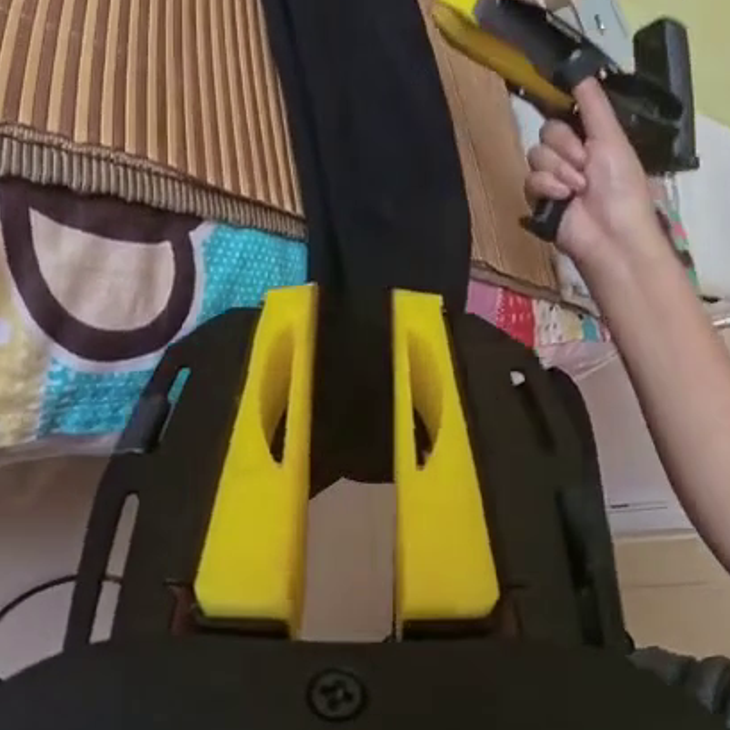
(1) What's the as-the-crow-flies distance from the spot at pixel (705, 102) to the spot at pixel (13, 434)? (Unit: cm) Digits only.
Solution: 263.0
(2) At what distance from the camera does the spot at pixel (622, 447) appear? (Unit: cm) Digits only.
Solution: 252.4
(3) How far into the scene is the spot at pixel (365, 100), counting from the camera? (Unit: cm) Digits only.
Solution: 29.5
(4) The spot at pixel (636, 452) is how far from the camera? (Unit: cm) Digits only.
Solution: 247.8
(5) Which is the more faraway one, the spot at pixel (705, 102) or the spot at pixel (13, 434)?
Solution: spot at pixel (705, 102)
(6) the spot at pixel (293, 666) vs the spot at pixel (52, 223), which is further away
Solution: spot at pixel (52, 223)
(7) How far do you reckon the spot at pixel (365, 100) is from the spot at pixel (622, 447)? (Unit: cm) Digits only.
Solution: 270.0
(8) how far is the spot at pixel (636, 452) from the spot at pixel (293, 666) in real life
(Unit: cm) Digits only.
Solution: 286.7
